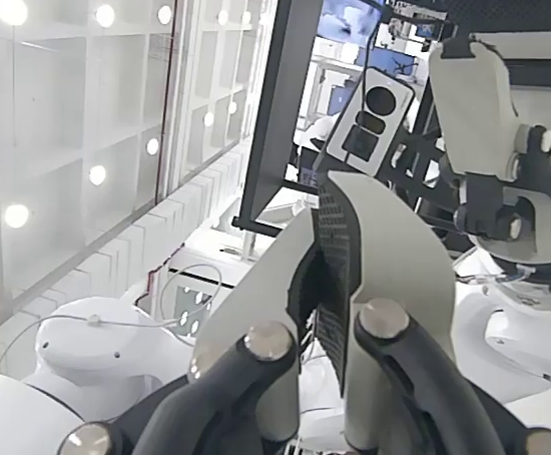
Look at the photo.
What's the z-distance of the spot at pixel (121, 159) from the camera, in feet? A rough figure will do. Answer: ~15 ft
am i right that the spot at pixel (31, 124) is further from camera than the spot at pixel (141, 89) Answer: no
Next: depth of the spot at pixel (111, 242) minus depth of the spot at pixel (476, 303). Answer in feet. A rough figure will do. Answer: ~13 ft
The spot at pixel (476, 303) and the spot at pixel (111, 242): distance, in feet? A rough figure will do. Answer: ~14 ft
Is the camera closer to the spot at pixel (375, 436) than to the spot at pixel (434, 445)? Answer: no
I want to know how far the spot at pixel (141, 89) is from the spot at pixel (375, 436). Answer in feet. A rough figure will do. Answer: ~16 ft
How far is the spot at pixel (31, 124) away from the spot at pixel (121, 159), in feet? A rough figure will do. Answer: ~4 ft
